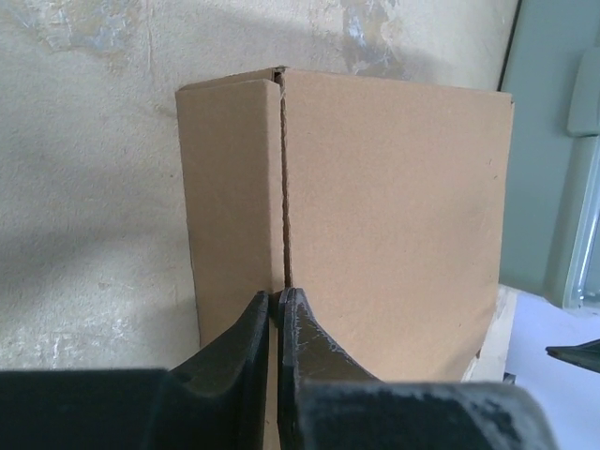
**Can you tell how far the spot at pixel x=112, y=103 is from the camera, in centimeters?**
Roughly 15.2 centimeters.

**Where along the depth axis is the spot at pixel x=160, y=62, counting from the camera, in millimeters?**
Roughly 163 millimeters.

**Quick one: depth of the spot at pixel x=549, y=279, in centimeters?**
Roughly 38.4 centimeters.

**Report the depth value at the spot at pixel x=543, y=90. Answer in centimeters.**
Roughly 42.7 centimeters.

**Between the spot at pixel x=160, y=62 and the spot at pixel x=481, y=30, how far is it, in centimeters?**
Roughly 37.0 centimeters.

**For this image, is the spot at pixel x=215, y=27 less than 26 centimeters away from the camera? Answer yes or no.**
Yes.

